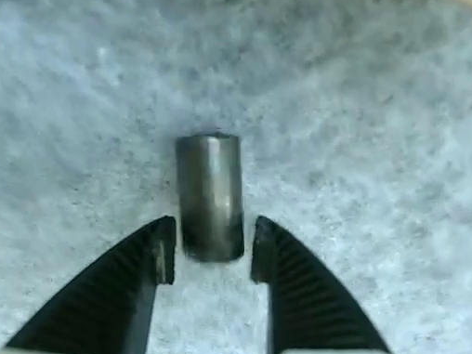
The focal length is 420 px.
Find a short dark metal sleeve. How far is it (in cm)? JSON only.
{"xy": [210, 179], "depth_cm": 11.7}
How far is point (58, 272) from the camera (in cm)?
16.3
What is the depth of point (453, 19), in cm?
10.0
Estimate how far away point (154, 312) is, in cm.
17.7
